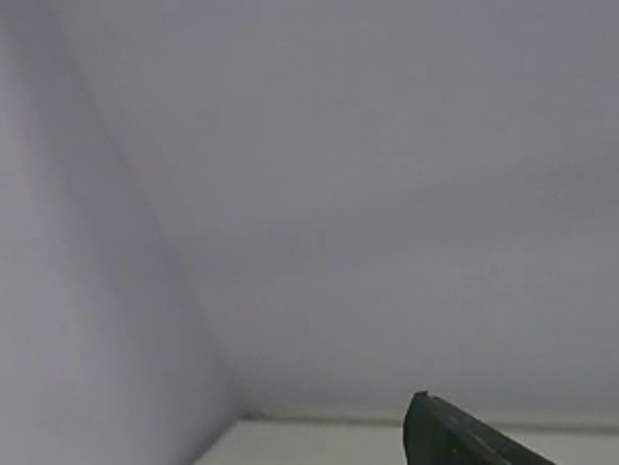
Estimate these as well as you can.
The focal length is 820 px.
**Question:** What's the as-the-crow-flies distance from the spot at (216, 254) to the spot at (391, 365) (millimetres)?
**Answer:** 276

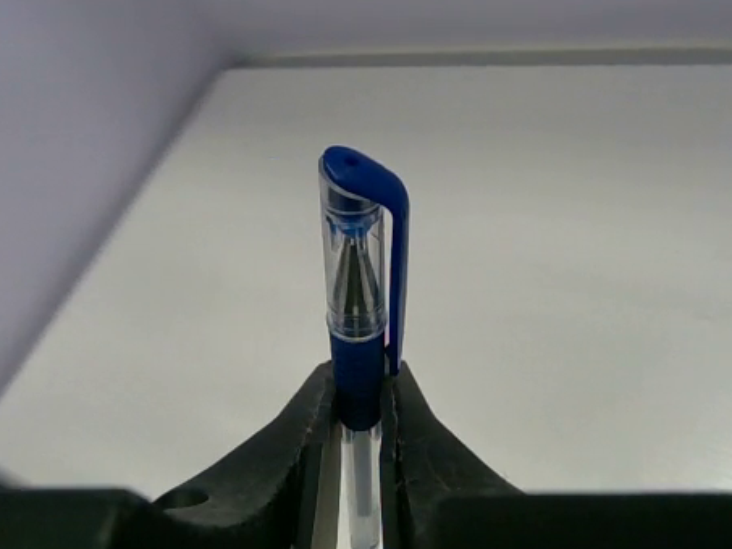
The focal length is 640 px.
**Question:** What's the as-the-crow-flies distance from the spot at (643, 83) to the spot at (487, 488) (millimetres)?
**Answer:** 568

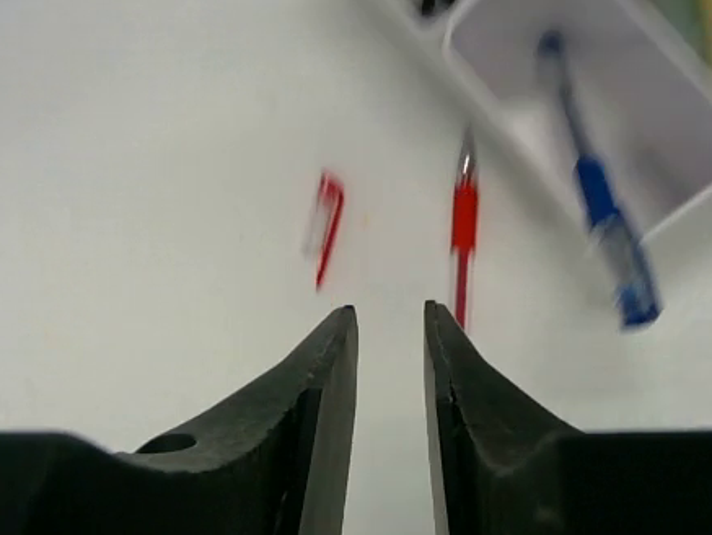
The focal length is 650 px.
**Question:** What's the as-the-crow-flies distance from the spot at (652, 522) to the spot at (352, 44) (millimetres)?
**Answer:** 293

